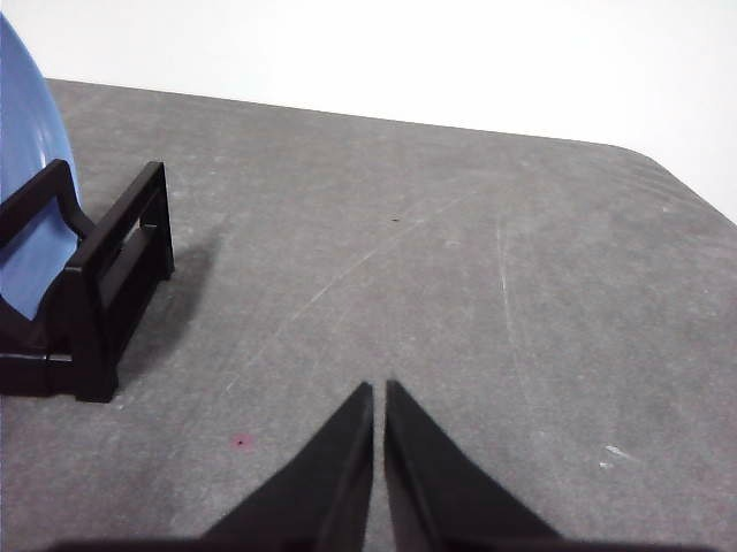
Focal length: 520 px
gripper tip distance to the blue plate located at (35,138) (cm) ... 30.6
